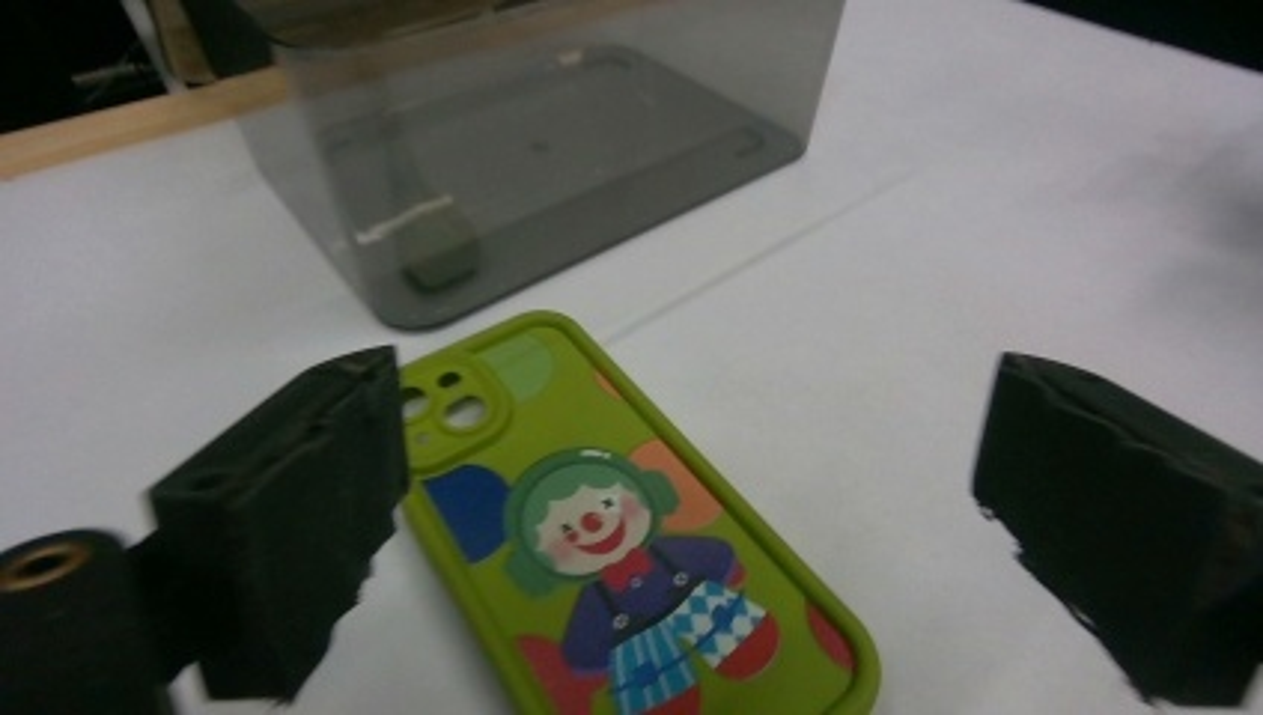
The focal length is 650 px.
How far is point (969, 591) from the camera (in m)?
0.17
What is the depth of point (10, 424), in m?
0.20
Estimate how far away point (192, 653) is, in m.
0.07
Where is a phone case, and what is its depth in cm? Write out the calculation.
Position in the image: (647, 606)
Opposite edges: (500, 669), (711, 468)
Size in pixels = √((711 − 500)² + (669 − 468)²) = 291 px
Actual size ≈ 7.3 cm
Distance from the camera = focal length × actual size ÷ size in pixels = 650 × 7.3 ÷ 291 = 16.3 cm
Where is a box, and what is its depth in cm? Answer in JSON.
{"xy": [498, 132], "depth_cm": 19.7}
